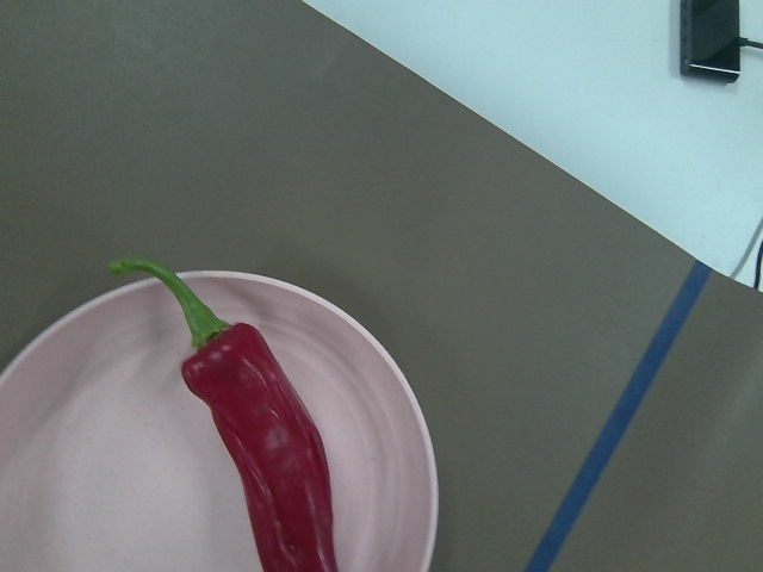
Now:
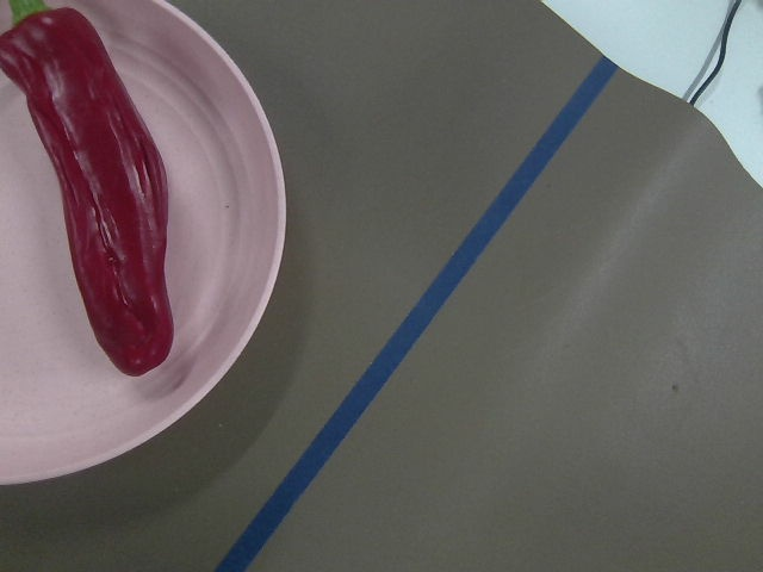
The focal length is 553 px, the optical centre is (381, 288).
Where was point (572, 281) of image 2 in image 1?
[683, 480]
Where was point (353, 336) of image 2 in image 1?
[486, 556]
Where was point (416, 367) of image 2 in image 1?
out of view
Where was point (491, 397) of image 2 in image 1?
out of view
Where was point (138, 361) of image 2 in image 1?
out of view
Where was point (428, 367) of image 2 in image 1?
out of view
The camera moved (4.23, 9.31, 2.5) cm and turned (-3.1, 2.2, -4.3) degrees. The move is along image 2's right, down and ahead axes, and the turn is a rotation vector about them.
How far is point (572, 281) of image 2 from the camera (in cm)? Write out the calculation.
Same point in image 1: (683, 480)
Lens distortion: small
Corrected for the turn = (683, 480) rotated by (3.1, -2.2, 4.3) degrees = (637, 464)
Shift in y = 464 - 281 = 183 px
Pixels from centre = 464 - 288 = 176 px
Depth = (focal length × move down - pixels from centre × move ahead) / shift = (553 × 9.31 - 176 × 2.5) / 183 = (5148.43 - 440) / 183 = 4708.43 / 183 = 25.7 cm
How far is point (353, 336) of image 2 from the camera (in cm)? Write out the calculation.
Same point in image 1: (486, 556)
Lens distortion: small
Corrected for the turn = (486, 556) rotated by (3.1, -2.2, 4.3) degrees = (443, 525)
Shift in y = 525 - 336 = 189 px
Pixels from centre = 525 - 288 = 237 px
Depth = (focal length × move down - pixels from centre × move ahead) / shift = (553 × 9.31 - 237 × 2.5) / 189 = (5148.43 - 592.5) / 189 = 4555.93 / 189 = 24.1 cm
